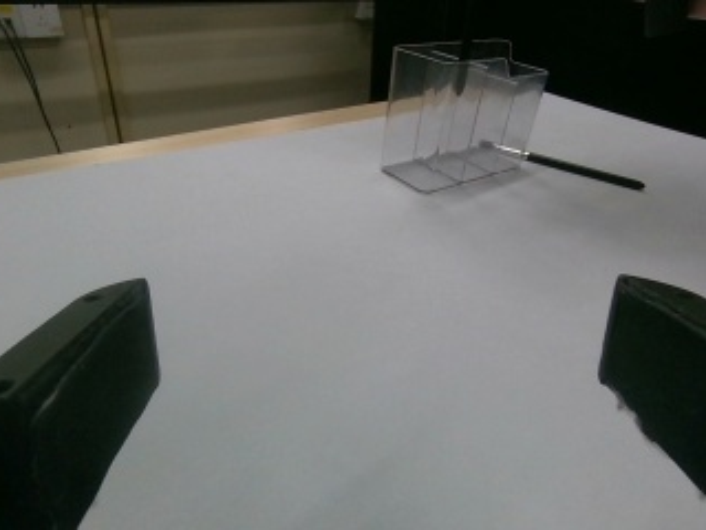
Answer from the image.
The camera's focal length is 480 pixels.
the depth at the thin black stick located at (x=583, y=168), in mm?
Estimated at 441 mm.
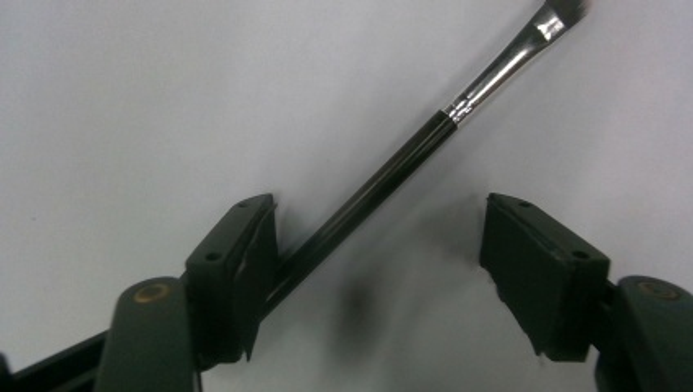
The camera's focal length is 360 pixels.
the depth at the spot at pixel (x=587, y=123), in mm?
Estimated at 103 mm.
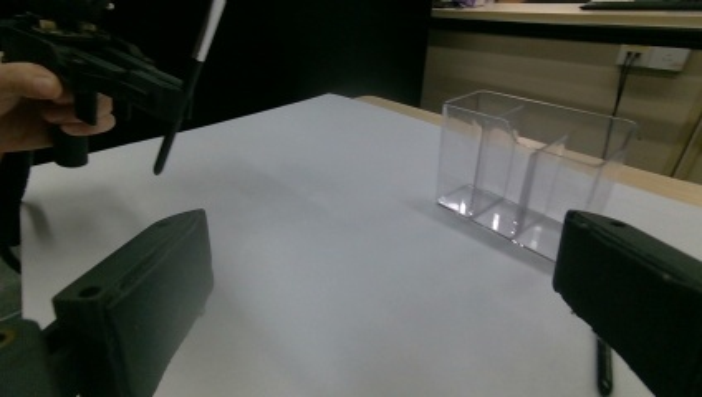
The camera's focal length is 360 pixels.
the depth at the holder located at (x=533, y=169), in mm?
Estimated at 259 mm.
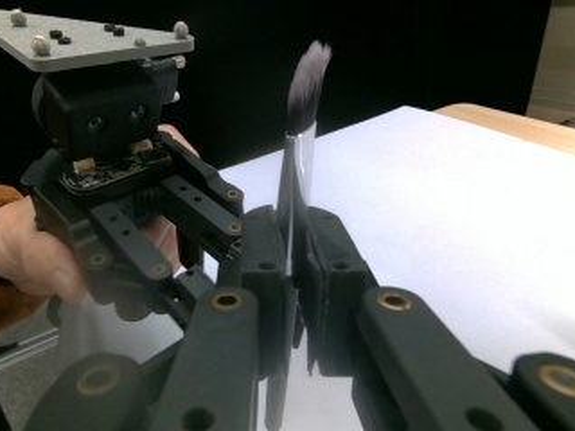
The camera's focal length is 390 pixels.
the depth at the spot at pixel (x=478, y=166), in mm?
Estimated at 415 mm.
